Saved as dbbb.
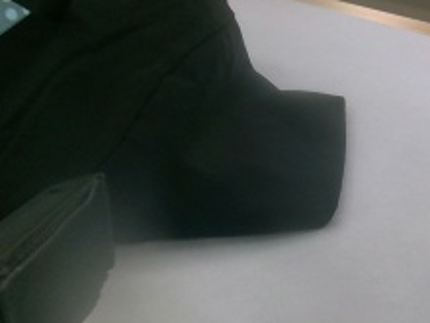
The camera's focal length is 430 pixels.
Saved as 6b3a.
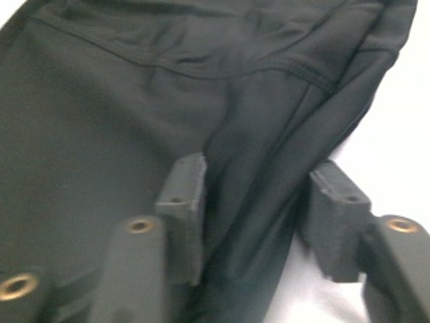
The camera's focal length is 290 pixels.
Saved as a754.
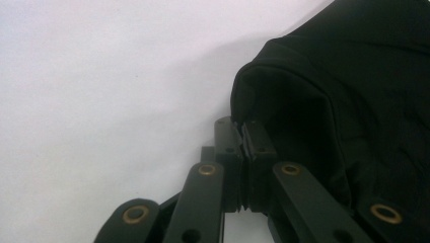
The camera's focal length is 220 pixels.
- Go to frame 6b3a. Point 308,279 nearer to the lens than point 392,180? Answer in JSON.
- {"estimate": true}
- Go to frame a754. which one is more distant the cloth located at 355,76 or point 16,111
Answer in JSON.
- {"estimate": "cloth located at 355,76"}
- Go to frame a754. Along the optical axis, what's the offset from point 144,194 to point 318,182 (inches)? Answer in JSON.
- {"estimate_in": -1.9}
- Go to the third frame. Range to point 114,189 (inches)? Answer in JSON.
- {"estimate_in": 4.3}
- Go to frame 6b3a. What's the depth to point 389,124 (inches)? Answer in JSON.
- {"estimate_in": 4.8}
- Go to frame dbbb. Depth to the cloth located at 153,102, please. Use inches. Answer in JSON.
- {"estimate_in": 8.4}
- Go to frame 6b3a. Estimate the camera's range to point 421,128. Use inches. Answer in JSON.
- {"estimate_in": 5.0}
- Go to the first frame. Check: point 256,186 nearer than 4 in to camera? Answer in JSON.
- {"estimate": false}
